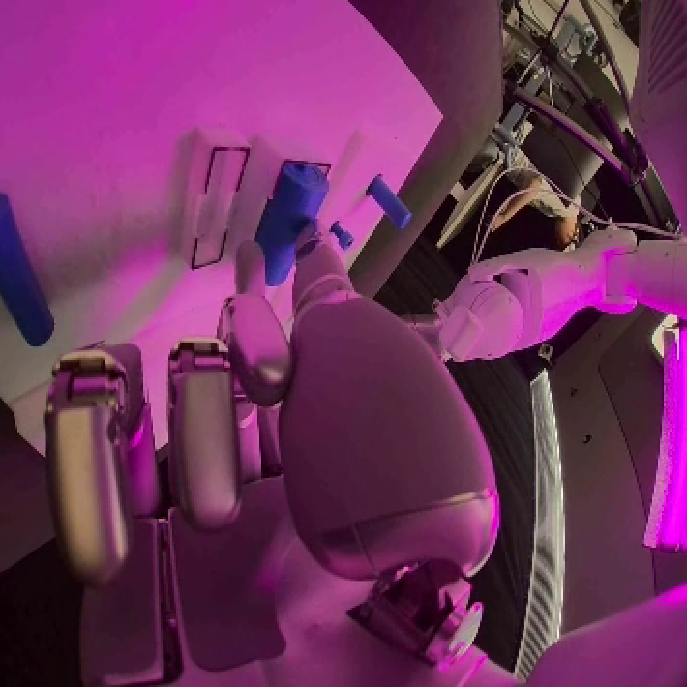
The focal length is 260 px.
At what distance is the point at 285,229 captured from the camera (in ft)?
0.421

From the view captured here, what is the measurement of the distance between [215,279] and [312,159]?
0.086m

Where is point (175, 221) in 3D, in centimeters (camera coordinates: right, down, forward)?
(-7.7, -4.5, 9.9)

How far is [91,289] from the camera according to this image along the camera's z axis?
0.079 metres

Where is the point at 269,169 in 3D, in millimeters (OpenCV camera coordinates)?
(-33, -65, 107)

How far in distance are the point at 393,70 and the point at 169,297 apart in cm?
19.2

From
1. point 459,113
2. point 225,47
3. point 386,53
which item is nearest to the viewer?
point 225,47

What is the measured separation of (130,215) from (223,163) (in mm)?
43

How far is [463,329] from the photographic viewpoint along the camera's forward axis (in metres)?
0.321

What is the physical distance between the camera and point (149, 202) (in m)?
0.081

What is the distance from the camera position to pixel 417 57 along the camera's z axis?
14.9 centimetres

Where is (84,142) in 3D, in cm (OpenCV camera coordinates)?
(-8.0, -5.1, 4.5)

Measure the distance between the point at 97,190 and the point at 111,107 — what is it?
1.01 inches

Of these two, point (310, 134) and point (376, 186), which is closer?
point (310, 134)

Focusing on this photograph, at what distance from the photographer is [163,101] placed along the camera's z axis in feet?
0.195

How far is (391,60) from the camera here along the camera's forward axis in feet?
0.437

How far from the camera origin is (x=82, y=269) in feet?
0.228

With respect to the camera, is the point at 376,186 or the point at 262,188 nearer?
the point at 262,188

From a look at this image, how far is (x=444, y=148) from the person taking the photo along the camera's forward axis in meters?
0.347

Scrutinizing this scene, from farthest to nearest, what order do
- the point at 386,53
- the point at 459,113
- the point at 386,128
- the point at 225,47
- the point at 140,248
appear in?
the point at 459,113 > the point at 386,128 > the point at 386,53 > the point at 140,248 > the point at 225,47

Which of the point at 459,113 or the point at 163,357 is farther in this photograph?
the point at 459,113

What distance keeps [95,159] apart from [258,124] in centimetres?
7.2

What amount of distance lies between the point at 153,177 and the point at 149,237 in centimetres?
2.5
